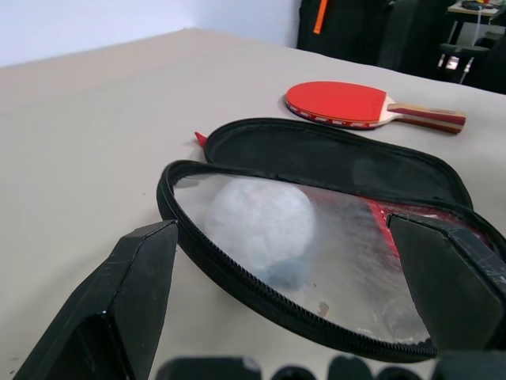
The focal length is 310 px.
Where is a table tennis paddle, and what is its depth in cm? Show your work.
Position in the image: (340, 104)
Edge pixels: (286, 98), (465, 118)
Span in the image = √((465 − 286)² + (118 − 98)²) = 180 px
Physical span ≈ 23.6 cm
Depth = focal length × physical span / span in the image = 310 × 23.6 / 180 = 40.6 cm
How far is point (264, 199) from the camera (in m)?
0.166
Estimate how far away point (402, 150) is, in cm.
33.9
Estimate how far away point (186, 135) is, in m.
0.349
